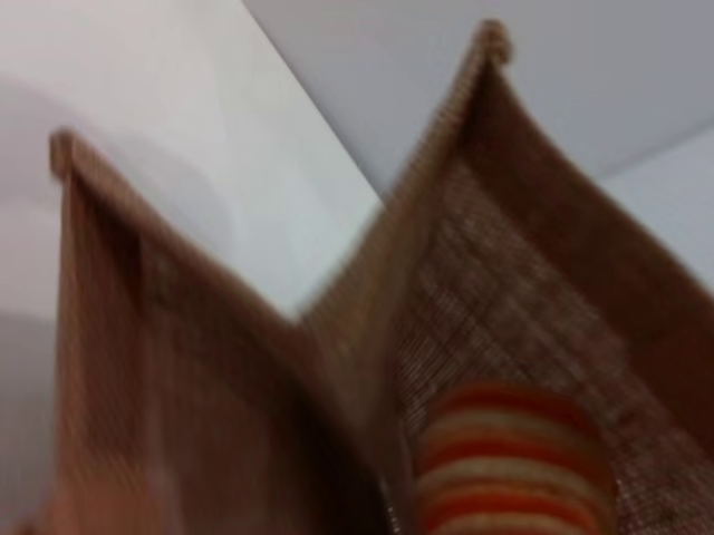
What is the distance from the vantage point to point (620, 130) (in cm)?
57.2

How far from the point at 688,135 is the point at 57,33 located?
47.8 cm

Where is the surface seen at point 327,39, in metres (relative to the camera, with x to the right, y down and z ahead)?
(-0.034, -0.213, 0.628)

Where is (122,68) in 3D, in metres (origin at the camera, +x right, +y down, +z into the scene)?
(-0.114, -0.094, 0.321)

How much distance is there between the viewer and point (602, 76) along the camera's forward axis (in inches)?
21.85

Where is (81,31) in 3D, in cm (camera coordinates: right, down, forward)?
(-12.6, -10.6, 30.4)

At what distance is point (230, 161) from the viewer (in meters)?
0.379

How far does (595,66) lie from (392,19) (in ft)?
0.596

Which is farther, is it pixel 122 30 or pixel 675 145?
pixel 675 145

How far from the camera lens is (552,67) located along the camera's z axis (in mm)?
561

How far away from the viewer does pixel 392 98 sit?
642 millimetres

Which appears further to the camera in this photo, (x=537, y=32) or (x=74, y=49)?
(x=537, y=32)

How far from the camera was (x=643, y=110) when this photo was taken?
56.0 centimetres

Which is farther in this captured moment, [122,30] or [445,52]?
[445,52]

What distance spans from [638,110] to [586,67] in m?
0.057

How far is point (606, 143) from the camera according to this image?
57.9 cm

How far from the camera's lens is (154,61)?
0.354 m

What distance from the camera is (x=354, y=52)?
629mm

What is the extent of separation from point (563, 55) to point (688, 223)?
6.68 inches

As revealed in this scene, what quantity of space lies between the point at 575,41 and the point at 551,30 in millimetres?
21

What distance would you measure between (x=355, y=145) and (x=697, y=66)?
30.4 centimetres
